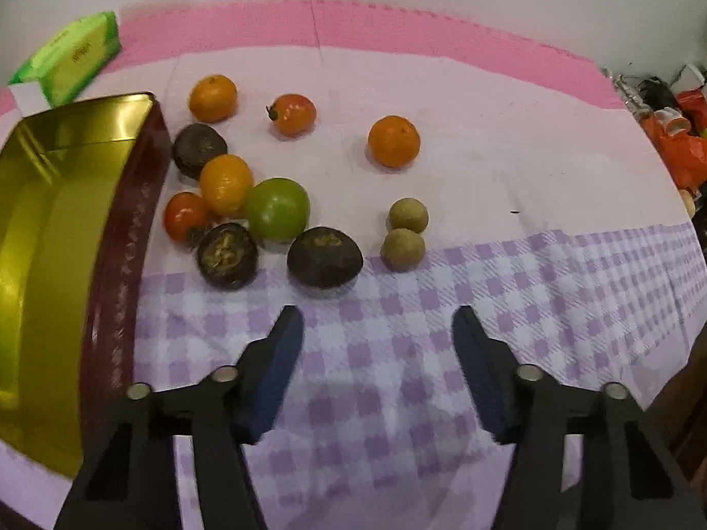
**Question:** If we cropped this photo down to only its left half, would the reddish tomato located at (186, 216) still be in it?
**Answer:** Yes

**Question:** Pulling the reddish tomato located at (186, 216) to centre it in the picture: is the trailing edge its left or right side?
**Answer:** Left

